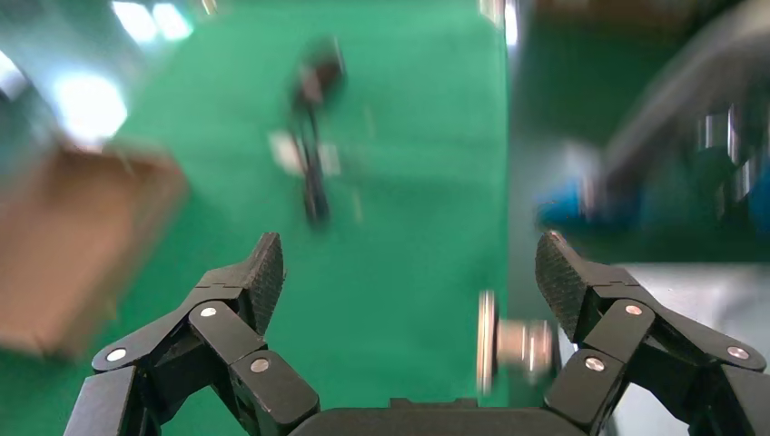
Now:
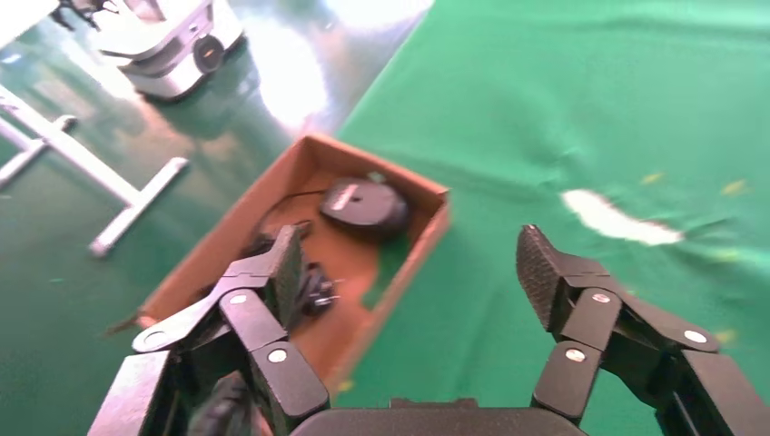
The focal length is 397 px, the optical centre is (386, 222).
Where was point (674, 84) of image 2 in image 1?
[344, 66]
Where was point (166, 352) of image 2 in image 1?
on the gripper
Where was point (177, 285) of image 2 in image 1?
out of view
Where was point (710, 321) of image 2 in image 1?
[353, 204]
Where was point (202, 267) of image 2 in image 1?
out of view
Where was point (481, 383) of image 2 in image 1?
hidden
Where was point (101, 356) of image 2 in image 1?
out of view
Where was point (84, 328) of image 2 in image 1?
out of view
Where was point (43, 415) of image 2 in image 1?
out of view
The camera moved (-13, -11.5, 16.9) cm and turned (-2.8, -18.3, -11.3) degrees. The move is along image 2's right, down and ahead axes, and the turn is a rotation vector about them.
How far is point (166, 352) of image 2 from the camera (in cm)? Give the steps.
Match in image 1: it moves with the camera, so can't triangulate
Estimated depth ≈ 9.2 cm
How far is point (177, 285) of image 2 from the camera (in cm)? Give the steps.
Match in image 1: out of view, so can't triangulate
Estimated depth ≈ 40.0 cm
